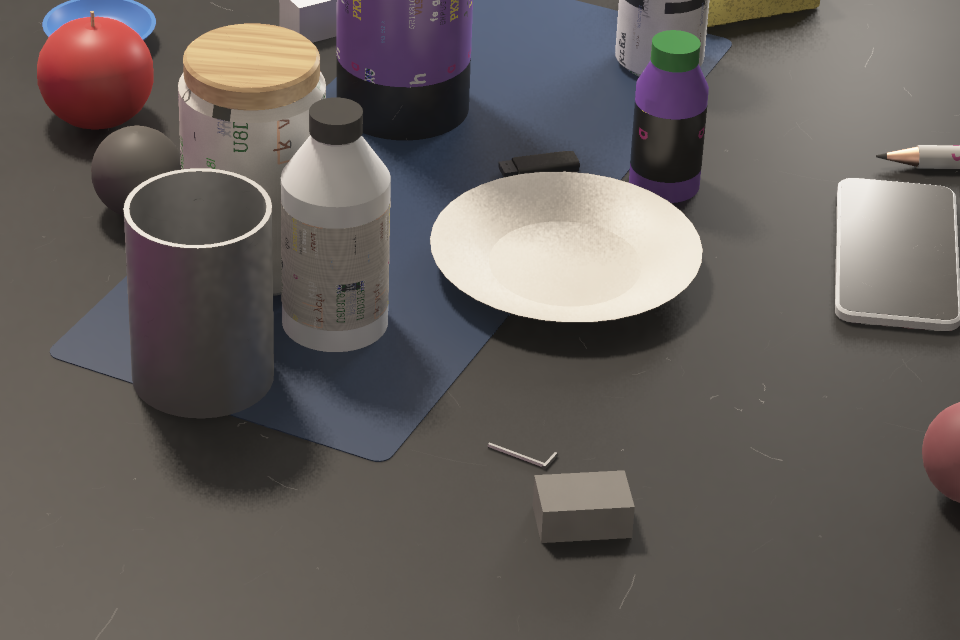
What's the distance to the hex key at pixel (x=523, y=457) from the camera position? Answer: Approximately 1.51 metres.
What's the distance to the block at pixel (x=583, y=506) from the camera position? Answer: Approximately 1.45 metres.
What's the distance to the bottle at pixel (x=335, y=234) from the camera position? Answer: Approximately 1.54 metres.
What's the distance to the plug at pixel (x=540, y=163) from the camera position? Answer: Approximately 1.75 metres.
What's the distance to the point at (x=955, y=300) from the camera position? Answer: Approximately 1.64 metres.
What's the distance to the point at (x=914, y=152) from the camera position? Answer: Approximately 1.77 metres.
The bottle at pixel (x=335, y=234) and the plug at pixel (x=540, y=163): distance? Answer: Approximately 0.24 metres.
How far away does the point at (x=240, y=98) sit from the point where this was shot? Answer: Approximately 1.55 metres.
